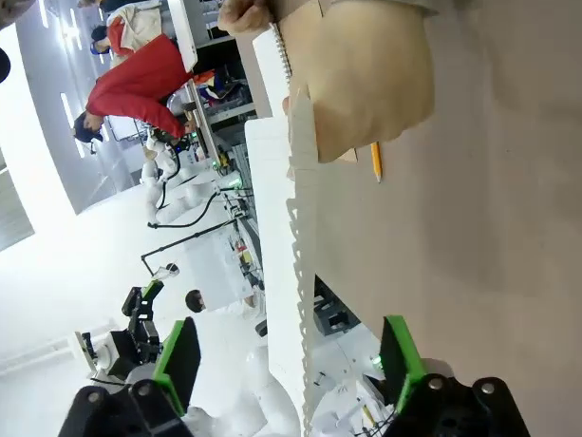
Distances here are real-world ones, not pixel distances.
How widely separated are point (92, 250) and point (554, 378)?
169.17 inches

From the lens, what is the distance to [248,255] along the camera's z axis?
101.25 inches

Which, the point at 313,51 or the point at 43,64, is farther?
the point at 43,64

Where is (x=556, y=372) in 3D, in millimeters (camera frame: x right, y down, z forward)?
(211, 120, 194)

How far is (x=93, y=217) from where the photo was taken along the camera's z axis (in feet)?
11.703

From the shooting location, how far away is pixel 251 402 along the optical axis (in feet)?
2.657

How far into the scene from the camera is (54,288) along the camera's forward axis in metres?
3.554

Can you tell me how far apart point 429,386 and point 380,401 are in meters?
1.083

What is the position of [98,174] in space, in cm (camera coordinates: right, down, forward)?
(-287.7, -67.6, 458.1)

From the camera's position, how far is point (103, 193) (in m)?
4.643

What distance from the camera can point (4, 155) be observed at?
3.024m

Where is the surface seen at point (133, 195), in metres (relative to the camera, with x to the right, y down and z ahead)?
(-1.803, -0.275, 3.670)

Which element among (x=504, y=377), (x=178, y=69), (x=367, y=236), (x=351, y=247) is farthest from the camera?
(x=178, y=69)

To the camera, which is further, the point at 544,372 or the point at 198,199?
the point at 198,199

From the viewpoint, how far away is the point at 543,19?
0.418ft

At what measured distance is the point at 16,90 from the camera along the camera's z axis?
113.44 inches

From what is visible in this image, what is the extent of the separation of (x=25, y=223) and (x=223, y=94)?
2.995 metres

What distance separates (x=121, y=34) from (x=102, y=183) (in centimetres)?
262.0

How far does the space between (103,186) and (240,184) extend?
11.426ft

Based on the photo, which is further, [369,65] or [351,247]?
[351,247]

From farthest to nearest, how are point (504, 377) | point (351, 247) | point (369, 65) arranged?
point (351, 247) > point (504, 377) > point (369, 65)

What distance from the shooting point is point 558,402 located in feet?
0.636

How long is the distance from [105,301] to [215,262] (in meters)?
1.859
